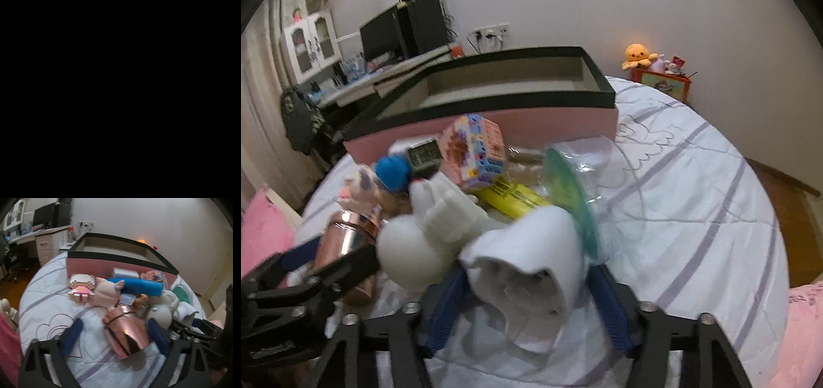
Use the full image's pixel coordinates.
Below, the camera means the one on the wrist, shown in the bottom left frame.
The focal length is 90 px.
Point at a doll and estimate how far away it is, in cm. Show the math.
Pixel: (107, 293)
Edges: (94, 291), (147, 297)
Span in the image = sqrt((147 - 94)^2 + (297 - 291)^2) = 53 px
Real span: about 7.6 cm
Distance from the camera = focal length * real span / span in the image = 90 * 7.6 / 53 = 12.9 cm
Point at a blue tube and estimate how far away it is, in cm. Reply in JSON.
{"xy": [139, 287], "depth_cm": 12.6}
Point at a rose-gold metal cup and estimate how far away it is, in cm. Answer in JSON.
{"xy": [126, 332], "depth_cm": 8.3}
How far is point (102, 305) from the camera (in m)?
0.129
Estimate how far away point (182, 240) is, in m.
1.034
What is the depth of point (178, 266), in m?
1.416
